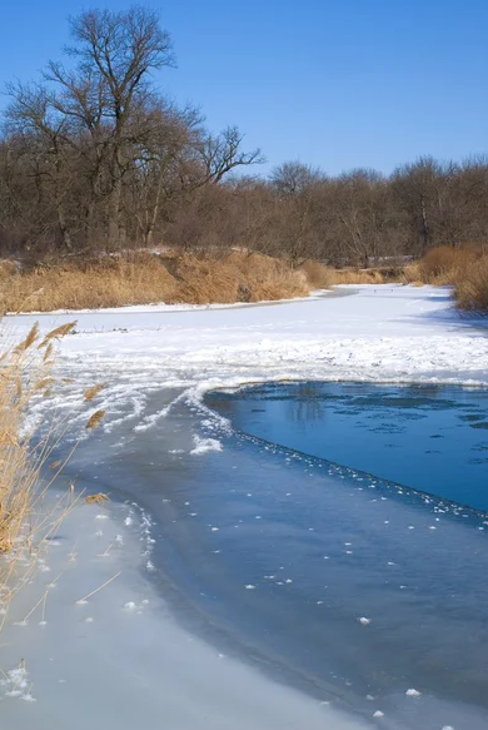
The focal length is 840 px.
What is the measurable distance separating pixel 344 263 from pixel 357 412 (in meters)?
53.1

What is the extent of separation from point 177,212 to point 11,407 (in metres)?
30.6

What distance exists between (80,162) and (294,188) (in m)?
34.4

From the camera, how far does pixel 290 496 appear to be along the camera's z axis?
583cm

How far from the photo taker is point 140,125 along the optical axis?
109 feet

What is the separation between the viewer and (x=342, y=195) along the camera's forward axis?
6890cm

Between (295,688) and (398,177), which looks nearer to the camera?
(295,688)

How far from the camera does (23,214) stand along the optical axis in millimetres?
36305

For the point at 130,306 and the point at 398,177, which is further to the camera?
the point at 398,177

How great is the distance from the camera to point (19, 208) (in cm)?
3693

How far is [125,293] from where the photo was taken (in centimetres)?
2944

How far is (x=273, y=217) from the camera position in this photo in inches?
1554

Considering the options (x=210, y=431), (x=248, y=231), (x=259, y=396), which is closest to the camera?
(x=210, y=431)

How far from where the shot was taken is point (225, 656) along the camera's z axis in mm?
3471

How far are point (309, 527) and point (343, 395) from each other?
5097 mm

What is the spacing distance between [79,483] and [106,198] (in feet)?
96.5

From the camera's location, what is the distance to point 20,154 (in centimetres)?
3383

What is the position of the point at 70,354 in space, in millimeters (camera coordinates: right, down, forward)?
(-2854, -165, 13838)

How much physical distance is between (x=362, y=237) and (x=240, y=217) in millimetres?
29990

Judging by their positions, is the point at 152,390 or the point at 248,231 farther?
the point at 248,231

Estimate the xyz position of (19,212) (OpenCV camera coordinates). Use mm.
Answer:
(-9909, -6735, 37055)

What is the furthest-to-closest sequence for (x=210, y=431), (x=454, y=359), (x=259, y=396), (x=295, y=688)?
(x=454, y=359)
(x=259, y=396)
(x=210, y=431)
(x=295, y=688)

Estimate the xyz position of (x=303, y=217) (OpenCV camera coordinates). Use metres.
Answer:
(3.17, -7.86, 44.73)
